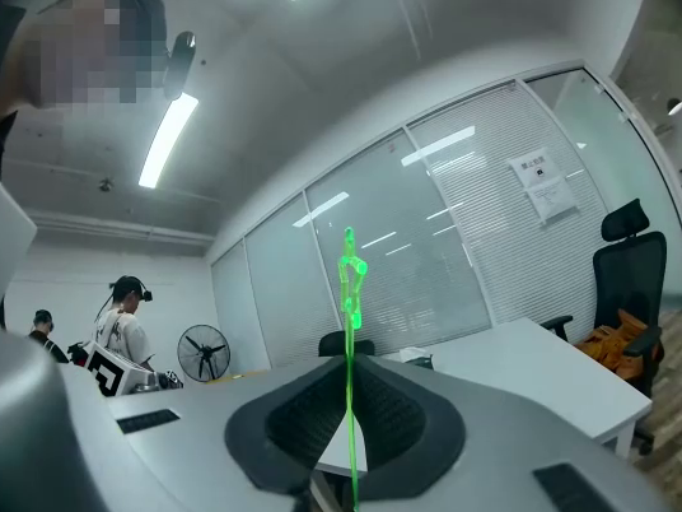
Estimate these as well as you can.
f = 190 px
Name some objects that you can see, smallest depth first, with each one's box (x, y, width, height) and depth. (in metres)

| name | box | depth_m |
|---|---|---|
| fluorescent ceiling light | [401, 126, 75, 41] | 1.136 |
| black mesh office chair | [318, 330, 57, 27] | 1.312 |
| black standing fan | [177, 325, 53, 57] | 1.989 |

